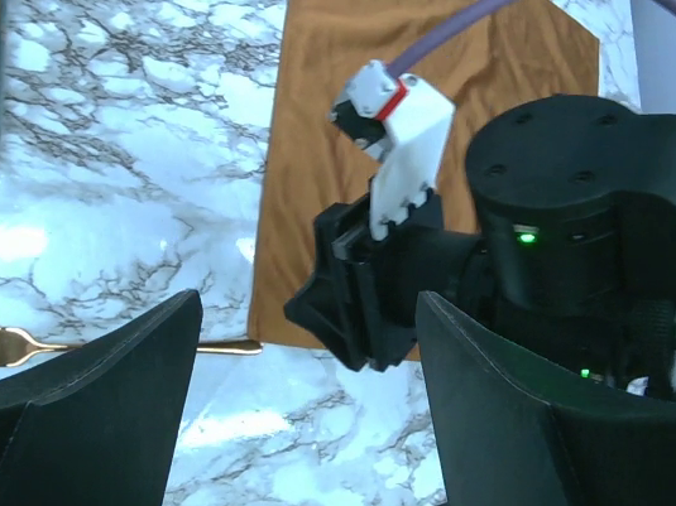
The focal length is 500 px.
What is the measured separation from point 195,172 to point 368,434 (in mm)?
266

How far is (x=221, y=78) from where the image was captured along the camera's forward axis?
0.390 meters

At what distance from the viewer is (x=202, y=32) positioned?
0.385 metres

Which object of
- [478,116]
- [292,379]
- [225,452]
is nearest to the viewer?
[225,452]

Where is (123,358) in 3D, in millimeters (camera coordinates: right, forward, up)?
(-42, 96, -21)

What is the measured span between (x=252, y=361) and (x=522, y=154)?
0.280 m

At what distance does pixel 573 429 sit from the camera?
58 millimetres

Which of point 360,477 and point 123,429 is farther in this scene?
point 360,477

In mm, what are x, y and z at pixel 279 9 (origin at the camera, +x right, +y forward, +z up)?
(-51, 426, 213)

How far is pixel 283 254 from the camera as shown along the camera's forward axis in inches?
15.97

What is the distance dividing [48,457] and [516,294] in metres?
0.156

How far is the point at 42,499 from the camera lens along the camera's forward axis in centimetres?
7.0

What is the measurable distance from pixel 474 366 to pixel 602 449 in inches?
1.73

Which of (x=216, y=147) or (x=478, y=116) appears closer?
(x=216, y=147)

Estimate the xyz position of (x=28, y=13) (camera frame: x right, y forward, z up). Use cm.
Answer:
(-20.6, 31.8, 16.0)

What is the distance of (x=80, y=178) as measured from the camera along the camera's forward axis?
32.8 centimetres

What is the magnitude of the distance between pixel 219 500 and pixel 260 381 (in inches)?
3.48

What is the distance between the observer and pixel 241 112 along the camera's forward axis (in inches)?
15.62

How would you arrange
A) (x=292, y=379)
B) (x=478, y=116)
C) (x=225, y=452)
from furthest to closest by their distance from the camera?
(x=478, y=116) → (x=292, y=379) → (x=225, y=452)

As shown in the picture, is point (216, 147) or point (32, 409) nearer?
point (32, 409)

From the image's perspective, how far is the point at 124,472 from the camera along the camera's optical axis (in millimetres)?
97

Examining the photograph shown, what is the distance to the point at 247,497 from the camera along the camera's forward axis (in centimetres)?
37.1

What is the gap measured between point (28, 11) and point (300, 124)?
209mm
